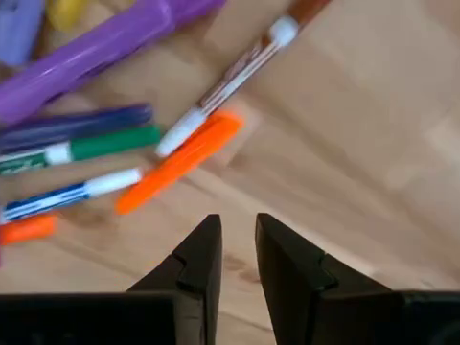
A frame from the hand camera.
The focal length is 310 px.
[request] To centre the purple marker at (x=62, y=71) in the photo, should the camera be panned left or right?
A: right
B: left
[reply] B
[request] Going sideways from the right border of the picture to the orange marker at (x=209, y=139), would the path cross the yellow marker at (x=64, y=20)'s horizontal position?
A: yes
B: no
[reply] B
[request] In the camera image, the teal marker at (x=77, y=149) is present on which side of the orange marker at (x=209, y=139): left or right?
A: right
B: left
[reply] B
